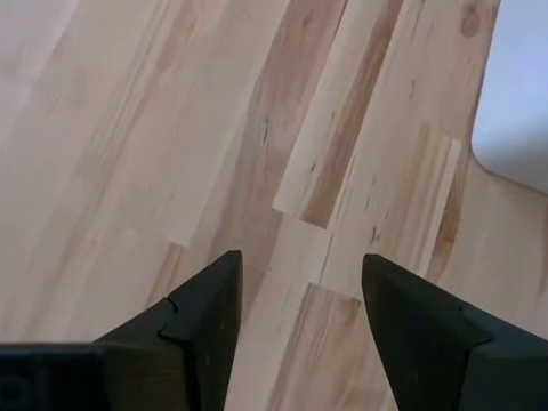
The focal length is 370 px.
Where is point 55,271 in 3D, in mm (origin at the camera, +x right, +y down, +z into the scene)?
(-140, 42, 235)

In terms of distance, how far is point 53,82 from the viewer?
0.250 metres

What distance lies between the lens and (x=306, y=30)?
293 mm

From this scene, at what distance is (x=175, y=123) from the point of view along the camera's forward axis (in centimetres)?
26.3

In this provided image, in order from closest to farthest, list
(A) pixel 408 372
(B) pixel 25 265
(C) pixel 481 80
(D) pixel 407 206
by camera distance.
(A) pixel 408 372 < (B) pixel 25 265 < (D) pixel 407 206 < (C) pixel 481 80

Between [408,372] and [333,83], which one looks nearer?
[408,372]

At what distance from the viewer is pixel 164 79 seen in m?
0.266

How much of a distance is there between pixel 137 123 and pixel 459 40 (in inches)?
11.00

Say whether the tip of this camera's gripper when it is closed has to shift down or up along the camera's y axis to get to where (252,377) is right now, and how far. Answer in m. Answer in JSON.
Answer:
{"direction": "down", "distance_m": 0.097}

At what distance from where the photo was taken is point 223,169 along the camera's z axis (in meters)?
0.265

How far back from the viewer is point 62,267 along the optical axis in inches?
9.30

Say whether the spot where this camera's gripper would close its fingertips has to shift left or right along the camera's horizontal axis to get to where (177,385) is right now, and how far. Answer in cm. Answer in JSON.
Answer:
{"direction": "left", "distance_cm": 2.6}

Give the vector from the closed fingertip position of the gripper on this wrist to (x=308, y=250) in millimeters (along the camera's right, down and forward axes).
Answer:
(15, 13, 161)

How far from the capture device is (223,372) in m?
0.087

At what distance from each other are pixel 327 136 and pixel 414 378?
0.229 metres

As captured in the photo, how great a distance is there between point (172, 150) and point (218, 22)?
0.346 feet

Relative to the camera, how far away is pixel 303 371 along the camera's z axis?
0.258m

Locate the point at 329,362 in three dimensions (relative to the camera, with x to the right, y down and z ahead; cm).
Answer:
(3.9, 11.2, 26.2)

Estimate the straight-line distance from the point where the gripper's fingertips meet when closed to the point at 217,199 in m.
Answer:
0.162

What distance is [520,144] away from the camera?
26.3 cm

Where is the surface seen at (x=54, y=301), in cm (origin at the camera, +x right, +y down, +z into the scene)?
(-14.0, 6.1, 23.3)

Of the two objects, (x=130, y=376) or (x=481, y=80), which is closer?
(x=130, y=376)

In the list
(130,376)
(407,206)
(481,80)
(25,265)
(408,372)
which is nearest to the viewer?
(130,376)

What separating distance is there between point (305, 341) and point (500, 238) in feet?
0.606

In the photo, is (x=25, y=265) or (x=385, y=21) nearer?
(x=25, y=265)

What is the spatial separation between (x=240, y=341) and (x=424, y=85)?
0.823ft
